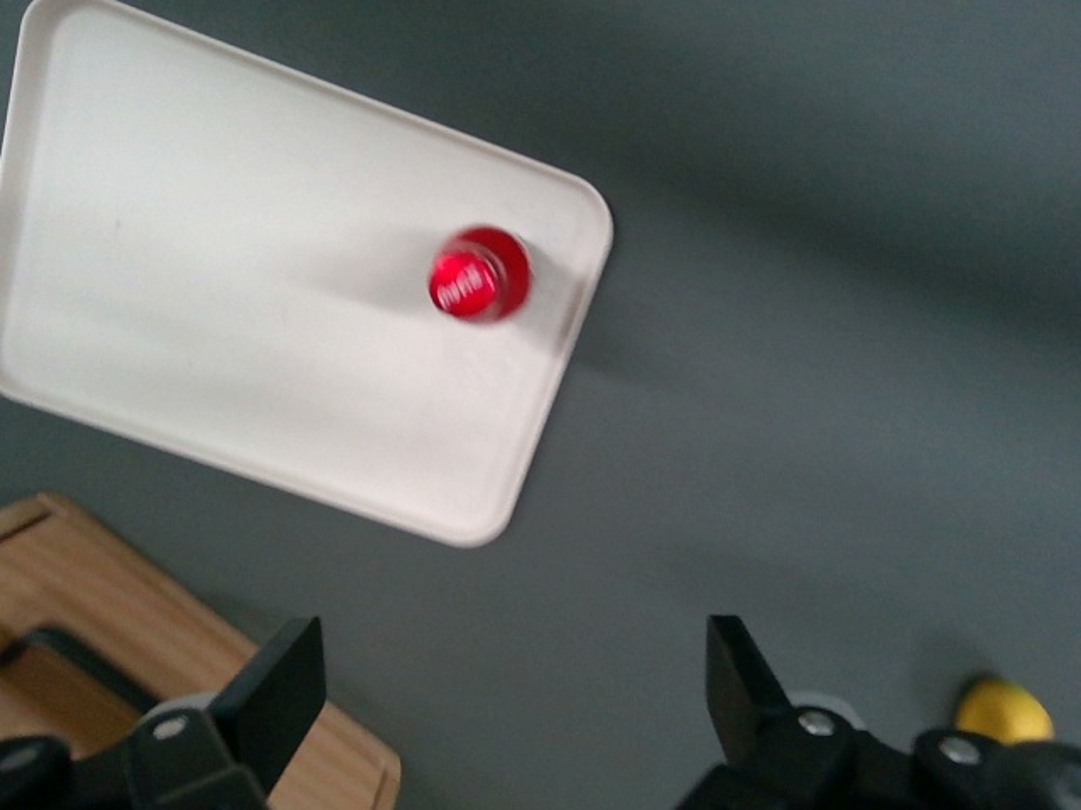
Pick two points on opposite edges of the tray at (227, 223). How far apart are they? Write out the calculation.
Actual span ≈ 27.0 cm
Edge pixels: (207, 461), (332, 87)
Span in the image = √((332 − 207)² + (461 − 87)²) = 394 px
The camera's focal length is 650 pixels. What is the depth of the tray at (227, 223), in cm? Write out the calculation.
Distance from the camera = focal length × actual span ÷ span in the image = 650 × 27.0 ÷ 394 = 44.5 cm
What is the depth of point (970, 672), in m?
0.52
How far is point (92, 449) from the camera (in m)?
0.46
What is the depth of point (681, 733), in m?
0.53
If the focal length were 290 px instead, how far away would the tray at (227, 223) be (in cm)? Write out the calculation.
Distance from the camera = focal length × actual span ÷ span in the image = 290 × 27.0 ÷ 394 = 19.9 cm
